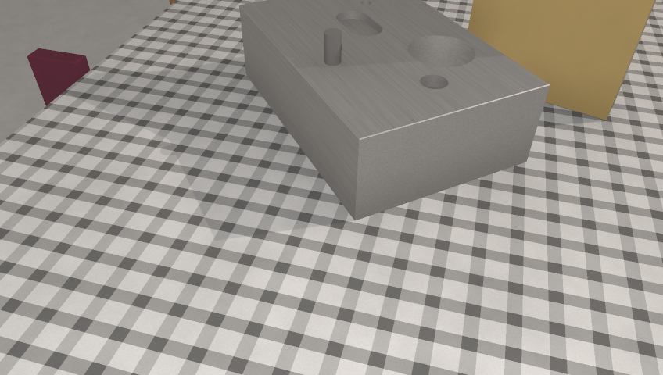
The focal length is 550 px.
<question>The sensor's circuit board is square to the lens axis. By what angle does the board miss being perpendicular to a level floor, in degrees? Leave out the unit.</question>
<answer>41</answer>
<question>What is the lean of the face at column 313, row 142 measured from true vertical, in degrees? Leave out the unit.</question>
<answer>0</answer>
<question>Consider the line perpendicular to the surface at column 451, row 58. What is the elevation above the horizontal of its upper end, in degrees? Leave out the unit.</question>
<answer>0</answer>
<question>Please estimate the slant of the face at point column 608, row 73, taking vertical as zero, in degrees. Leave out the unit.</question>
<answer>0</answer>
